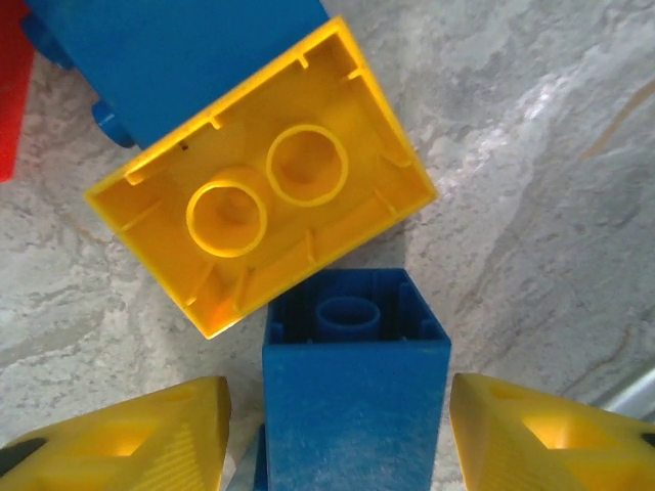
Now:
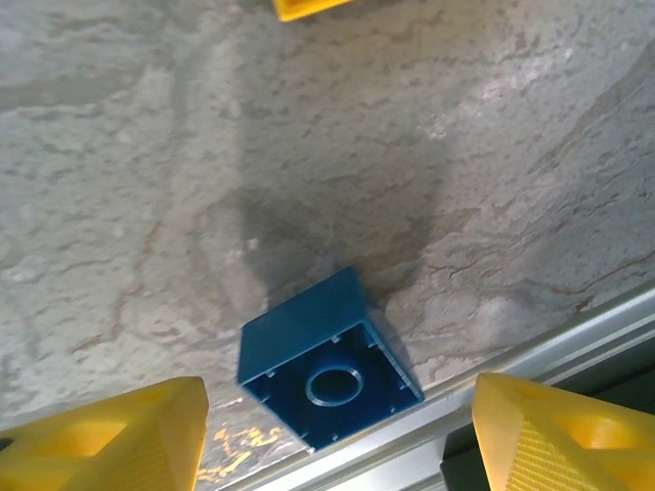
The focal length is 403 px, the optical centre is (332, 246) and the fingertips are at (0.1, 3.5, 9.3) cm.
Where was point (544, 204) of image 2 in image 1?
[483, 334]
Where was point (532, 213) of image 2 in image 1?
[474, 344]
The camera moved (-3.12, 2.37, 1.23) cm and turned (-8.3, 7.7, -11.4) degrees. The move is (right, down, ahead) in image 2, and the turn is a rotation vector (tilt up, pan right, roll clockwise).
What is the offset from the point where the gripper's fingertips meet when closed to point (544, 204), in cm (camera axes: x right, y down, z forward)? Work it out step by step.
In image 1: (483, 334)
Lens distortion: small
Without the rotation = (483, 334) rotated by (8.3, -7.7, 11.4) degrees = (408, 294)
Disparity in x = 408 − 544 = -136 px
Pixels from centre = 408 − 332 = 76 px
Depth = (focal length × move right − pixels from centre × move ahead) / disparity = (403 × (-3.12) − 76 × 1.23) / (-136) = (-1257.36 − 93.48) / (-136) = -1350.84 / (-136) = 9.9 cm
Right of the camera = (x − centre x) × depth / focal length = (544 − 332) × 9.9 / 403 = 5.2 cm
Down from the camera = (y − centre y) × depth / focal length = (204 − 246) × 9.9 / 403 = -1.0 cm
From the fingertips = (right, down, depth) − fingertips = (5.2, -1.0, 9.9) − (0.1, 3.5, 9.3) = (5.1, -4.5, 0.6) cm
If I closed now, would that point be between the fingertips? no
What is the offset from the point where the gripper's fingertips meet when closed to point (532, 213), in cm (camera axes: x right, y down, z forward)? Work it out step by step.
In image 1: (474, 344)
Lens distortion: small
Without the rotation = (474, 344) rotated by (8.3, -7.7, 11.4) degrees = (398, 301)
Disparity in x = 398 − 532 = -134 px
Pixels from centre = 398 − 332 = 66 px
Depth = (focal length × move right − pixels from centre × move ahead) / disparity = (403 × (-3.12) − 66 × 1.23) / (-134) = (-1257.36 − 81.18) / (-134) = -1338.54 / (-134) = 10.0 cm
Right of the camera = (x − centre x) × depth / focal length = (532 − 332) × 10.0 / 403 = 5.0 cm
Down from the camera = (y − centre y) × depth / focal length = (213 − 246) × 10.0 / 403 = -0.8 cm
From the fingertips = (right, down, depth) − fingertips = (5.0, -0.8, 10.0) − (0.1, 3.5, 9.3) = (4.9, -4.3, 0.7) cm
If I closed now, would that point be between the fingertips? no
